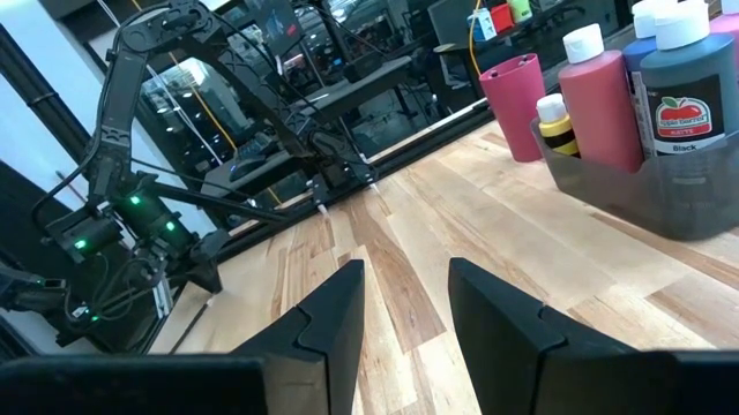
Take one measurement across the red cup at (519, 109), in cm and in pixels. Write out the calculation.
Physical size ≈ 14.4 cm
Endpoints: (506, 61), (534, 159)
Apparent size = √((534 − 506)² + (159 − 61)²) = 102 px
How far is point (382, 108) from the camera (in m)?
4.289
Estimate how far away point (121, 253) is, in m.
0.536
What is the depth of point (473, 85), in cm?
286.5
